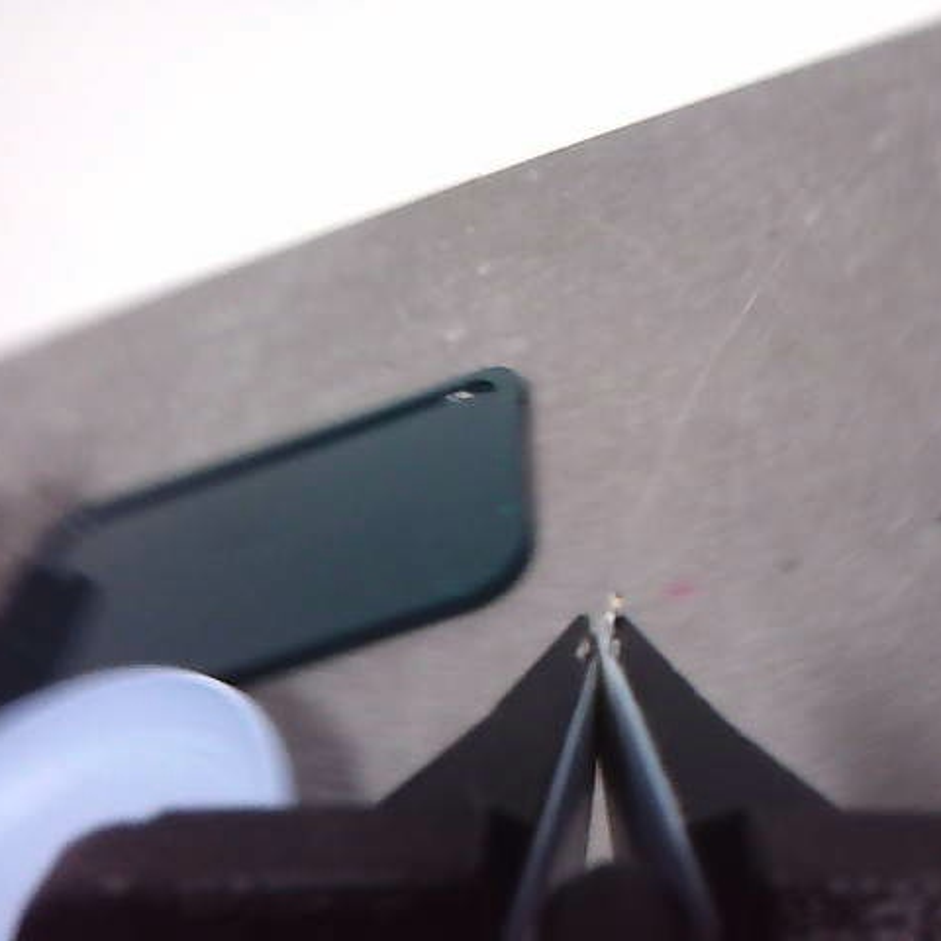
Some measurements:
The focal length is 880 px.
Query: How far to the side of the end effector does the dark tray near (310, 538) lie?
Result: left: 0.126 meters
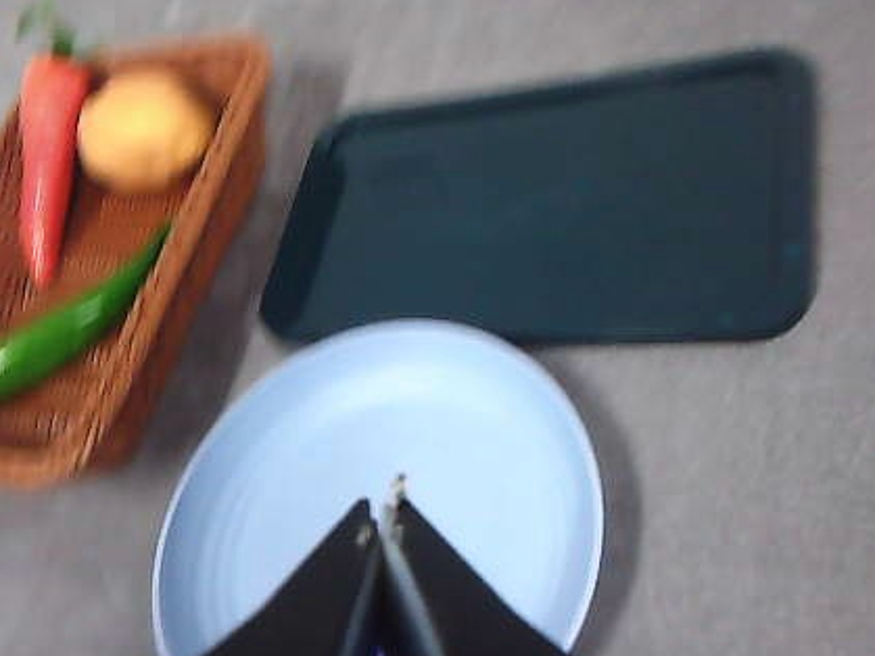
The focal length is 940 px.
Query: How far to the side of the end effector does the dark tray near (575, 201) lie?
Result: right: 0.095 meters
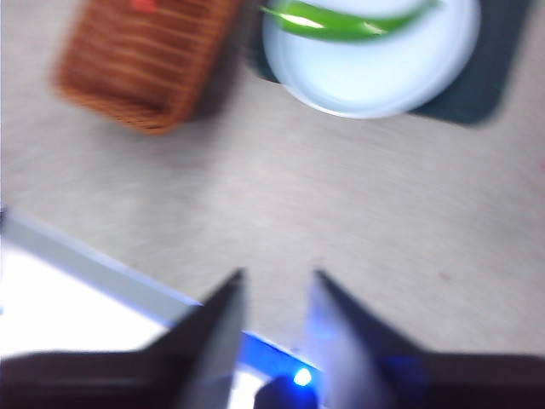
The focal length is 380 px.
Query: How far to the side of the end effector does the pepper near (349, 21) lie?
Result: right: 0.071 meters
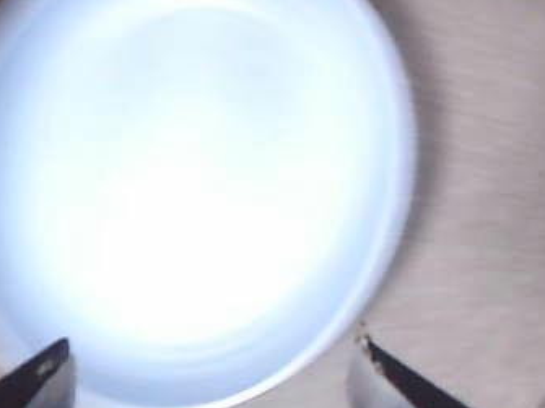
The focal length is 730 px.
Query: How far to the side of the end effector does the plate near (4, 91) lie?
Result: left: 0.100 meters
